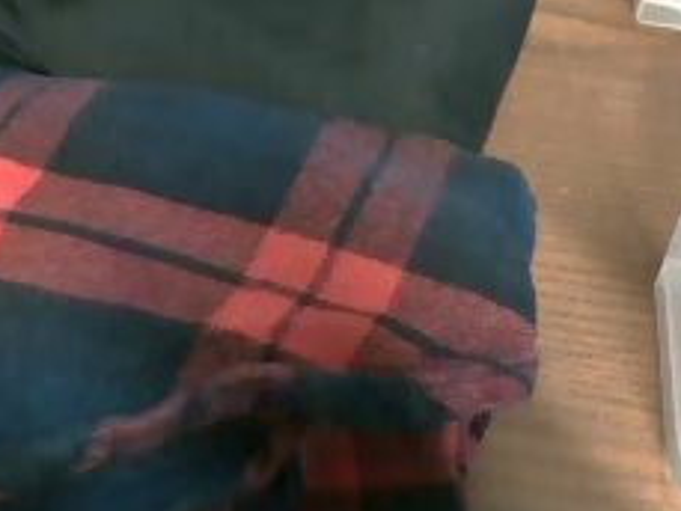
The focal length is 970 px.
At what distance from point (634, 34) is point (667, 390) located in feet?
0.438

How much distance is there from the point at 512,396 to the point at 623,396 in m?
0.054

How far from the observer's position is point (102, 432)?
17.6cm

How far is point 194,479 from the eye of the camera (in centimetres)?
17.7

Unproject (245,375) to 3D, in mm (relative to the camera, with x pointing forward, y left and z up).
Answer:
(183, 18, -22)

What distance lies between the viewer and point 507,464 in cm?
22.6

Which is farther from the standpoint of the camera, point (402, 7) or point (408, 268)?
point (402, 7)

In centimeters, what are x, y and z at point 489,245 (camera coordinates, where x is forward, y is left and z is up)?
(20.1, -3.1, 0.2)

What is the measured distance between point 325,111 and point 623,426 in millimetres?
104

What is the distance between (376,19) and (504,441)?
11.2cm

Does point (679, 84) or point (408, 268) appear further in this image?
point (679, 84)

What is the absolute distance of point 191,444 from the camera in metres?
0.178

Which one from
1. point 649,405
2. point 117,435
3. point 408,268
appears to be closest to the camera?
point 117,435

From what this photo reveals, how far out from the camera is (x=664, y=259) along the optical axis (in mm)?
248

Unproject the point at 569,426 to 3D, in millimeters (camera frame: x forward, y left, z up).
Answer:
(232, -54, -40)

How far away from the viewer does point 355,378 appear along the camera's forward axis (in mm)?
186

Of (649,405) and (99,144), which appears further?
(649,405)

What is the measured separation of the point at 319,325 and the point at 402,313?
17mm

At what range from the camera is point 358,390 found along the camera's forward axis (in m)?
0.186

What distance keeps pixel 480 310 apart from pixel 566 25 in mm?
153

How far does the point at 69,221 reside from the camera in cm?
20.2

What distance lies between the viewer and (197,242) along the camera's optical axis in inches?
7.84

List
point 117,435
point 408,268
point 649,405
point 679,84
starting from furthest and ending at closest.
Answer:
point 679,84 > point 649,405 > point 408,268 > point 117,435
